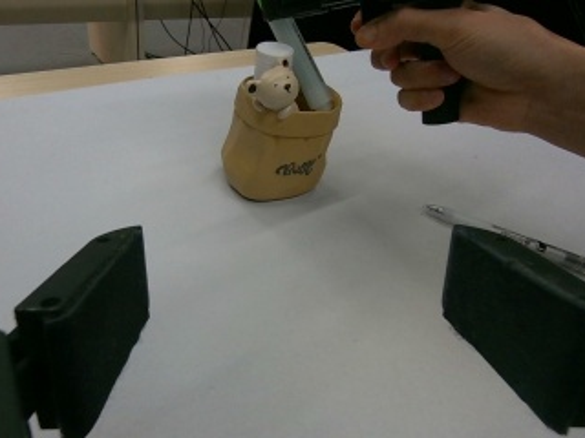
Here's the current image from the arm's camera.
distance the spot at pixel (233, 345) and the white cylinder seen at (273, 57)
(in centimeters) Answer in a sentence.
distance from the spot at pixel (233, 345) to the white cylinder seen at (273, 57) is roughly 17.9 centimetres
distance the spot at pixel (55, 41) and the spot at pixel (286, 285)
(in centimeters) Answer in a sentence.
distance from the spot at pixel (55, 41) to the spot at pixel (286, 285) is roughly 252.7 centimetres
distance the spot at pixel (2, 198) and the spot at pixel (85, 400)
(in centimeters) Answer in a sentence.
distance from the spot at pixel (2, 198) to the spot at pixel (85, 400) is roughly 25.8 centimetres
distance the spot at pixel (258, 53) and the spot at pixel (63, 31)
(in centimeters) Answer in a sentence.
distance from the spot at pixel (258, 53) to the spot at pixel (63, 31) is roughly 254.9 centimetres
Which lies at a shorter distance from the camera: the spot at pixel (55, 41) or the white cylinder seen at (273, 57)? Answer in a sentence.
From the camera's viewpoint, the closer of the spot at pixel (55, 41) and the white cylinder seen at (273, 57) is the white cylinder seen at (273, 57).
